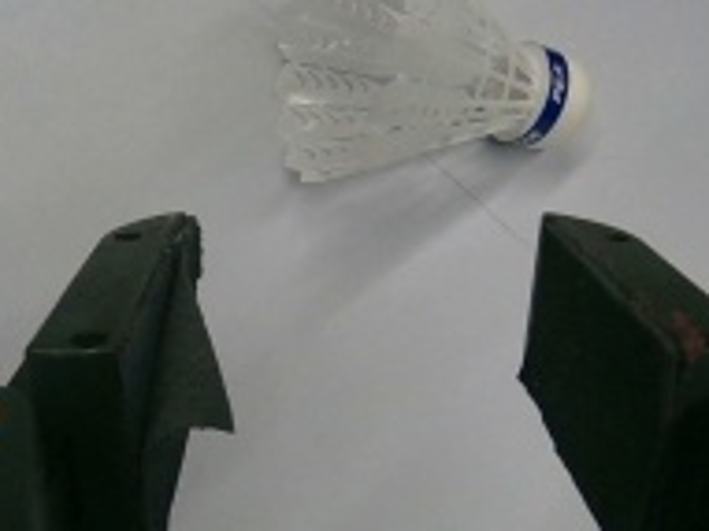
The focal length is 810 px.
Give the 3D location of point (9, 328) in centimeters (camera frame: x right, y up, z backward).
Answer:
(-9.6, -1.8, -21.9)

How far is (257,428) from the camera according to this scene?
24.8cm

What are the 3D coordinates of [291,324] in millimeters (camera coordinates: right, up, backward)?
(-23, -21, -284)

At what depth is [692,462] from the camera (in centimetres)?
8.4

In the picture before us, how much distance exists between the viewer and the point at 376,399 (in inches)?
11.28

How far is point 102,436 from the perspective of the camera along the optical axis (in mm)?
80

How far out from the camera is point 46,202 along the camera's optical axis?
0.829ft

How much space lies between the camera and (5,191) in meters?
0.246

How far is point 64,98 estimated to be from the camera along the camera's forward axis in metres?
0.285

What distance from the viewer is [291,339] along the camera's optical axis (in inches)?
11.01

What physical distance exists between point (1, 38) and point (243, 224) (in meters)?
0.106

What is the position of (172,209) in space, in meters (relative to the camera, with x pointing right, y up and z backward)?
(-0.064, 0.019, -0.284)

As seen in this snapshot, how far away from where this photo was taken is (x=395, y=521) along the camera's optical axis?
0.846 ft
